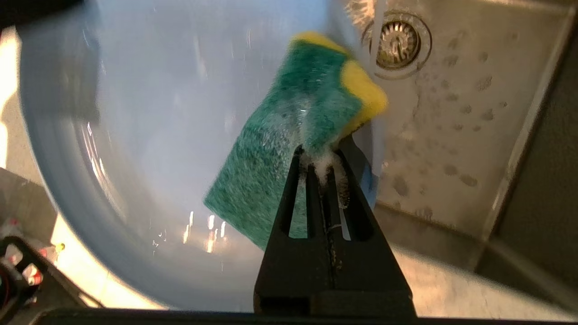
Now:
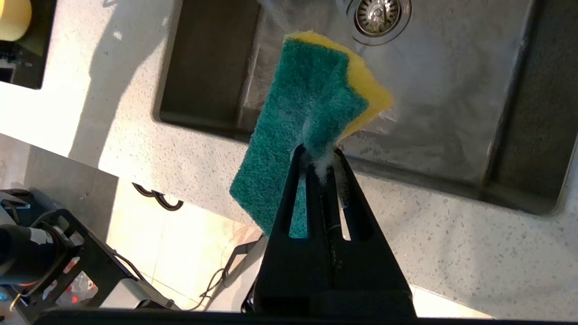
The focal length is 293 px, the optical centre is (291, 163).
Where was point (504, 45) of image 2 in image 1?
[520, 100]
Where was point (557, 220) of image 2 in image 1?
out of view
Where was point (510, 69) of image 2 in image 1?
[524, 125]
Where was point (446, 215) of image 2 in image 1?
[478, 301]
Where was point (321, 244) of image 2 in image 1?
on the gripper
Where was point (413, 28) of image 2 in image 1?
[431, 67]
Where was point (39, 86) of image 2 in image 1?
out of view
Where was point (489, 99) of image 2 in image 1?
[499, 152]
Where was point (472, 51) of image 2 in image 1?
[488, 101]
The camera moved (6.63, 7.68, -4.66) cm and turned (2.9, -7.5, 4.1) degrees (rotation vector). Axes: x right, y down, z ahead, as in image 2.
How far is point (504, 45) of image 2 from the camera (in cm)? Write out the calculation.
Match in image 1: (520, 100)
Lens distortion: small
With the camera's turn undone = (520, 100) rotated by (-2.9, 7.5, -4.1) degrees = (580, 89)
Shift in x = 580 − 504 = 76 px
Pixels from centre = 580 − 291 = 289 px
Depth = (focal length × move right − pixels from centre × move ahead) / shift = (293 × 6.63 − 289 × (-4.66)) / 76 = (1942.59 − (-1346.74)) / 76 = 3289.33 / 76 = 43.3 cm
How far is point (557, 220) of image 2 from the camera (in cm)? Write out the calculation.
Match in image 1: out of view, so can't triangulate
Depth by eye ≈ 25.4 cm
